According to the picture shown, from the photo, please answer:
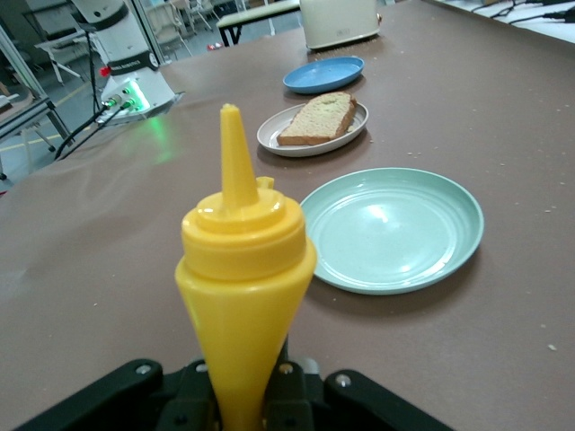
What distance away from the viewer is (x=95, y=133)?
94.1cm

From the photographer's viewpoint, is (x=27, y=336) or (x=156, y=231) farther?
(x=156, y=231)

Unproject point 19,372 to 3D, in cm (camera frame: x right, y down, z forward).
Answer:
(-27.6, 15.9, 35.2)

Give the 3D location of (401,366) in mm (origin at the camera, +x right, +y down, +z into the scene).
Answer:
(87, 117, 269)

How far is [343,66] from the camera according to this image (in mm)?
873

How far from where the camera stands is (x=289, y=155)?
0.571 metres

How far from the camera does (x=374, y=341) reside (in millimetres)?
291

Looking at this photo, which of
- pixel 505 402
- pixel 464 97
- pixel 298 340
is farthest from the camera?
pixel 464 97

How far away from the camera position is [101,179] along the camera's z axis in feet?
2.274

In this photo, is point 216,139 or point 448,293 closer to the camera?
point 448,293

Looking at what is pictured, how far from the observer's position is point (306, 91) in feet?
2.634

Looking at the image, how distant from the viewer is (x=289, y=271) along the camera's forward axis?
0.096m

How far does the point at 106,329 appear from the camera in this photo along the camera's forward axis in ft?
1.218

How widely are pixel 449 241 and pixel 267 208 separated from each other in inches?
12.01

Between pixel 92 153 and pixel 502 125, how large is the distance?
2.765 ft

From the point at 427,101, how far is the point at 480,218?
380mm

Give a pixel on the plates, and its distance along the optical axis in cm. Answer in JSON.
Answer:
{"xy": [386, 233], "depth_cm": 38.0}

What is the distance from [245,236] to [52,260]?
531mm
